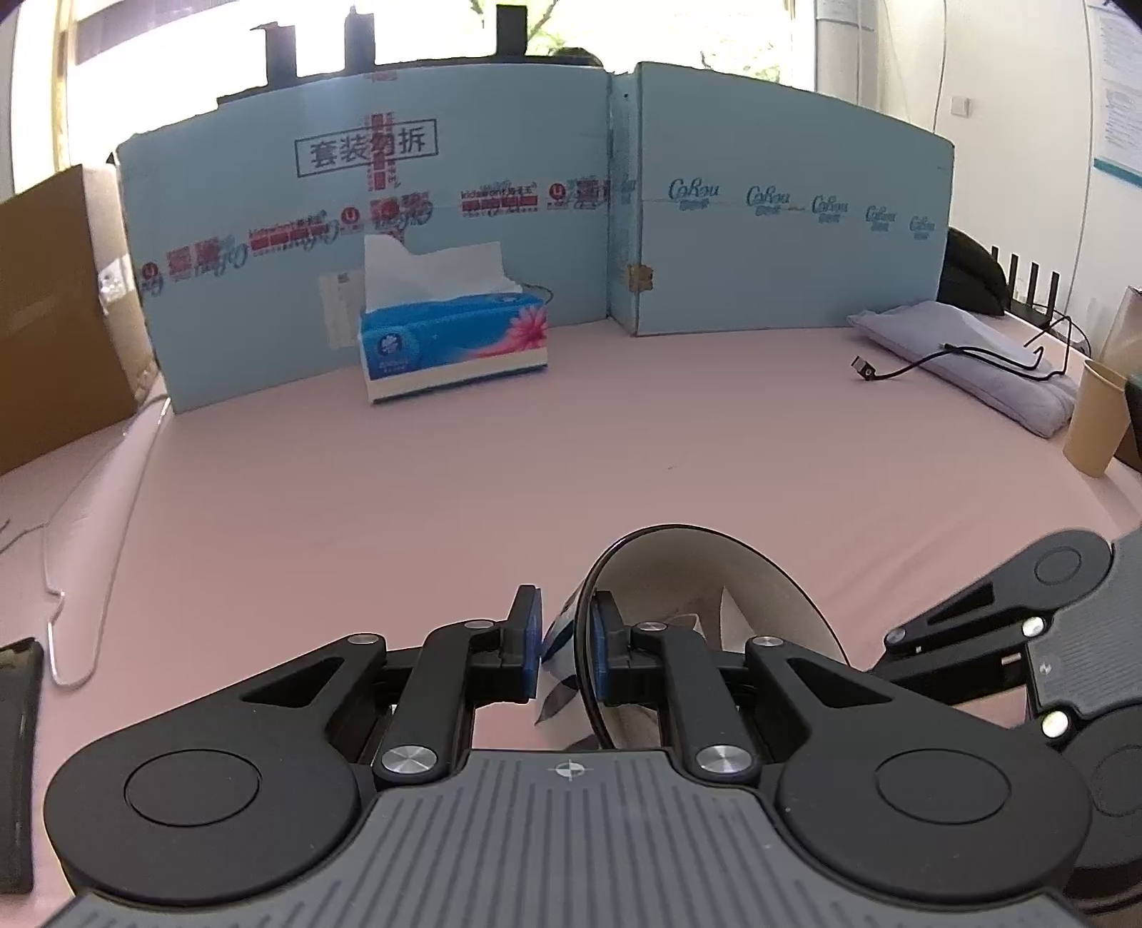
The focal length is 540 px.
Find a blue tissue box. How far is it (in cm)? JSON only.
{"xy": [414, 346], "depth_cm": 40.0}
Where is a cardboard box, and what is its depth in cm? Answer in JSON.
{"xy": [763, 204], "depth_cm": 47.2}
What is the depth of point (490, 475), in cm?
33.4
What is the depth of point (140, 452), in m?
0.369
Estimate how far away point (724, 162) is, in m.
0.439
